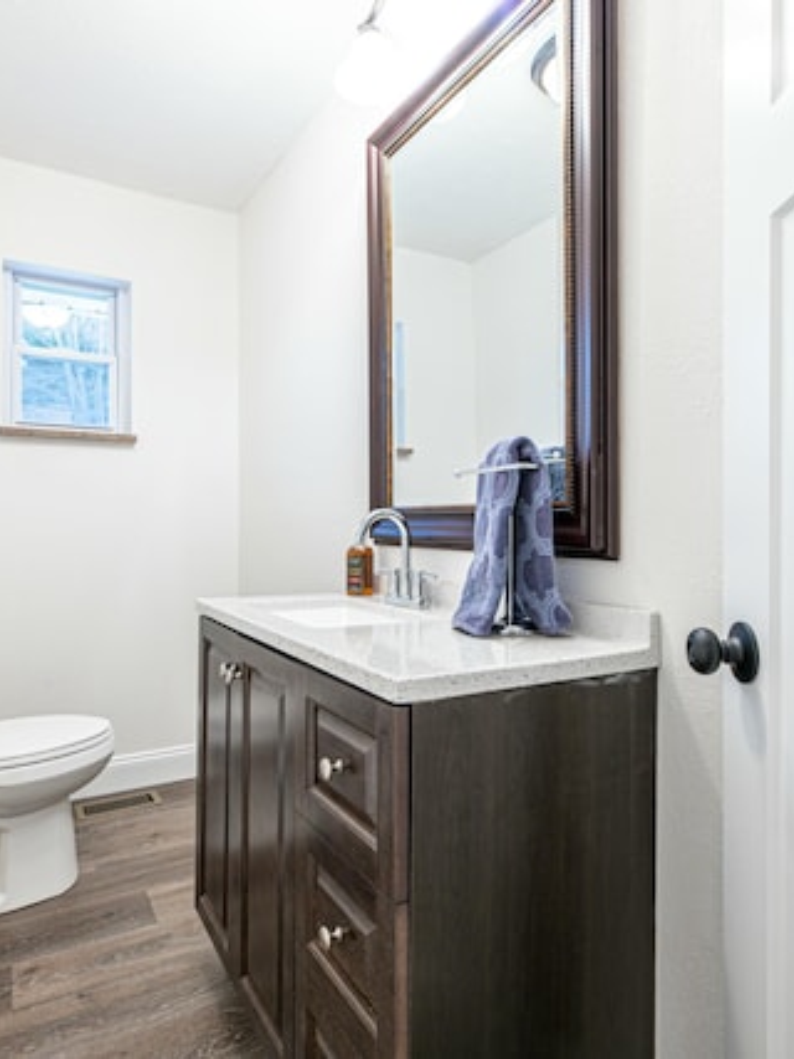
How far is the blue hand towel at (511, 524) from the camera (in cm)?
116.1
